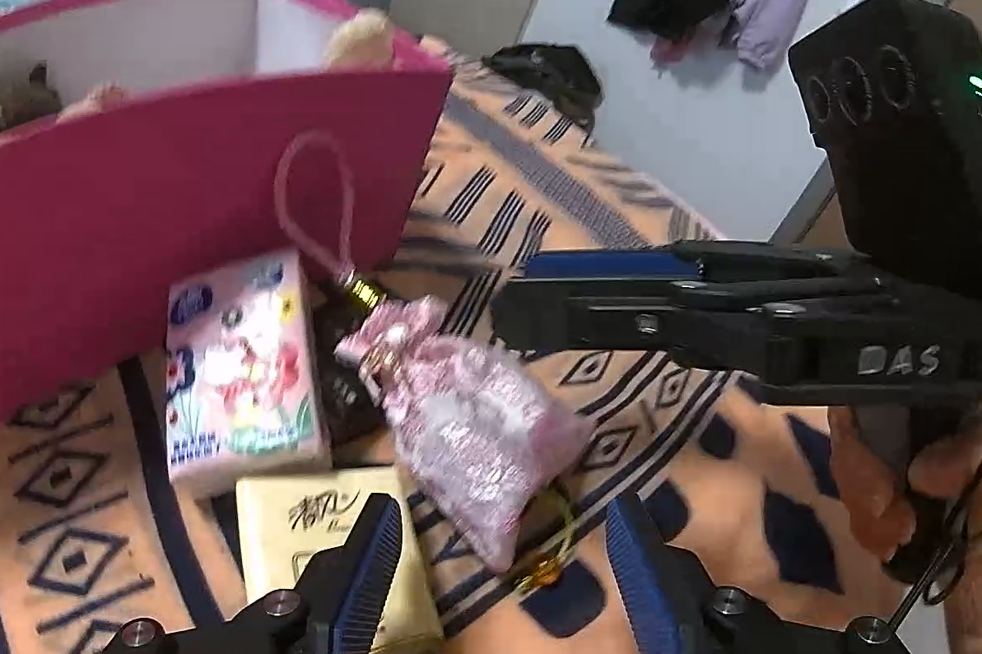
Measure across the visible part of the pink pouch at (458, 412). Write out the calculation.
Physical span ~ 8.2 cm
Edge pixels: (367, 317), (536, 494)
Span in pixels = sqrt((536 - 367)**2 + (494 - 317)**2) = 245 px
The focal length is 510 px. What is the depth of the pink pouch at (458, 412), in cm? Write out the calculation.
Depth = focal length * physical span / span in pixels = 510 * 8.2 / 245 = 17.1 cm
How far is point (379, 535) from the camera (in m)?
0.10
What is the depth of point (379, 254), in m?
0.24
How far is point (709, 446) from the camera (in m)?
0.25
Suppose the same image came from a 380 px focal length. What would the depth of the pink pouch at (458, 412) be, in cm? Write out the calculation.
Depth = focal length * physical span / span in pixels = 380 * 8.2 / 245 = 12.7 cm
